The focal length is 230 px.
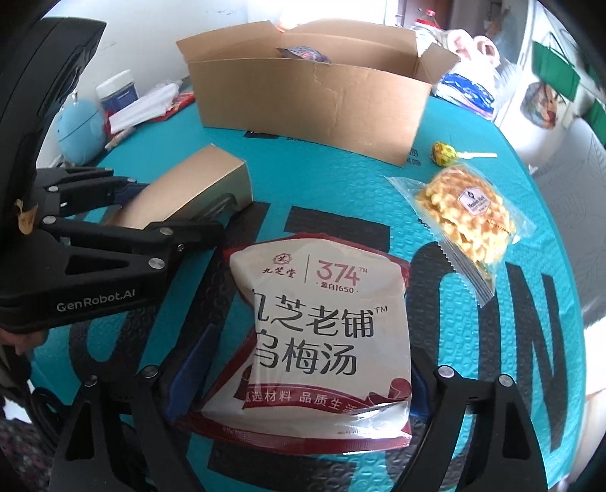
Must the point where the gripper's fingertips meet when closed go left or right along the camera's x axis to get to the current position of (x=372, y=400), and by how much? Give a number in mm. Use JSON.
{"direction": "right", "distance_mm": 24}

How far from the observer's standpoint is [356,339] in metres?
0.080

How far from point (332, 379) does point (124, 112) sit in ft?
1.424

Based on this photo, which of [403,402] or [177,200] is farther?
[177,200]

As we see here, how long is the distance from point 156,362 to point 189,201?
0.309 feet

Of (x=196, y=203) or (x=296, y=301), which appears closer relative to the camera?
(x=296, y=301)

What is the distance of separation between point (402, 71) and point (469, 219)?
12.04 inches

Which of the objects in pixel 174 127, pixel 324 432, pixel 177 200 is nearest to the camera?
pixel 324 432

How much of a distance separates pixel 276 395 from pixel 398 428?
0.153ft

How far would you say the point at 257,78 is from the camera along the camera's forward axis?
0.156m

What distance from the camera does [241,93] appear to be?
17.6cm

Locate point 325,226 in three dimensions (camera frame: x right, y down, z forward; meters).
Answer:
(0.018, -0.021, 0.152)

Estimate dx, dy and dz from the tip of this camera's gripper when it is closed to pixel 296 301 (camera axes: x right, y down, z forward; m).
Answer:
(-0.002, -0.020, -0.041)

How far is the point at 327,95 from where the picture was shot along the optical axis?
0.153 meters

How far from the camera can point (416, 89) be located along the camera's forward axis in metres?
0.122

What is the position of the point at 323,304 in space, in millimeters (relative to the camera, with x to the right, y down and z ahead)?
(10, 18, 89)

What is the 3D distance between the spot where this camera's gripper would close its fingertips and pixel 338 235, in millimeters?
60

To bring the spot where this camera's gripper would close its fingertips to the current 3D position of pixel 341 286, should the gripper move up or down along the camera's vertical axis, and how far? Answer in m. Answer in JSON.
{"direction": "up", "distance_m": 0.025}

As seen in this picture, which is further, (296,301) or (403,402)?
(296,301)

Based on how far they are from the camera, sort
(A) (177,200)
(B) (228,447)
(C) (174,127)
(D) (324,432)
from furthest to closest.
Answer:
(C) (174,127)
(A) (177,200)
(B) (228,447)
(D) (324,432)

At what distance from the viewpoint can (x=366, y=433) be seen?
0.200 feet

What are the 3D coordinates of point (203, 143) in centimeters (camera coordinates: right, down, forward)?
(-10.1, -12.3, 21.2)

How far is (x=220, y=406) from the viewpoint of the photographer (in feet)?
0.219

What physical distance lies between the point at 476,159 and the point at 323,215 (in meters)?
0.241

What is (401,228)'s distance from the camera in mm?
153

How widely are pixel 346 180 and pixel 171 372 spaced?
0.172m

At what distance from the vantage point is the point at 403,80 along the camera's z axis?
0.119 meters
